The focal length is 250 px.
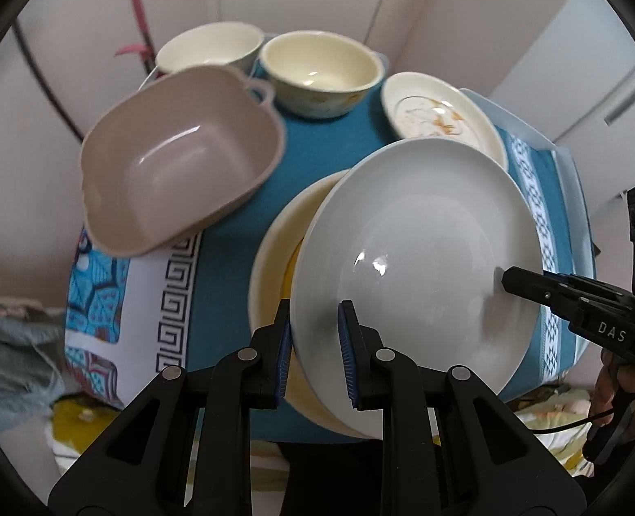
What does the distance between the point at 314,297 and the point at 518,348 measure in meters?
0.158

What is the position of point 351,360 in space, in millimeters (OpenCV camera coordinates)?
(12, 35, 80)

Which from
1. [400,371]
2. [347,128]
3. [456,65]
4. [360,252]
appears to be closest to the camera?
[400,371]

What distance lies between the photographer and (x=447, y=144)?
123mm

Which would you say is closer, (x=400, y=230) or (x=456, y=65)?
(x=400, y=230)

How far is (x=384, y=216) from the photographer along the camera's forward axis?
0.457ft

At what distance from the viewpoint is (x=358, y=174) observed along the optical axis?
11.2 cm

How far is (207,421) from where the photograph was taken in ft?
0.163

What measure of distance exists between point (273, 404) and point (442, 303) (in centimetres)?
12.3

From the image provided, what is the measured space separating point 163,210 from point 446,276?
23.6cm

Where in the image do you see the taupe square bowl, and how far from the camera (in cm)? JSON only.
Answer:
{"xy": [174, 166], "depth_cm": 20.8}

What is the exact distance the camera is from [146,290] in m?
0.180

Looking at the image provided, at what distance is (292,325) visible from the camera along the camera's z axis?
0.101m

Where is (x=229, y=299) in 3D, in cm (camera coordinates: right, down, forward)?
(-7.1, 3.4, 19.3)

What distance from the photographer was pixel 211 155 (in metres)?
0.220

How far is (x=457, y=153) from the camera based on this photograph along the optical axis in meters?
0.128

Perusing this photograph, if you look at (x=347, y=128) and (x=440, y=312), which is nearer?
(x=440, y=312)

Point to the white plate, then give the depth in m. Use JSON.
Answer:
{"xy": [419, 255], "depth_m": 0.144}

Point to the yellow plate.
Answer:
(276, 255)

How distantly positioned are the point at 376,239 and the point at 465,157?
0.081m
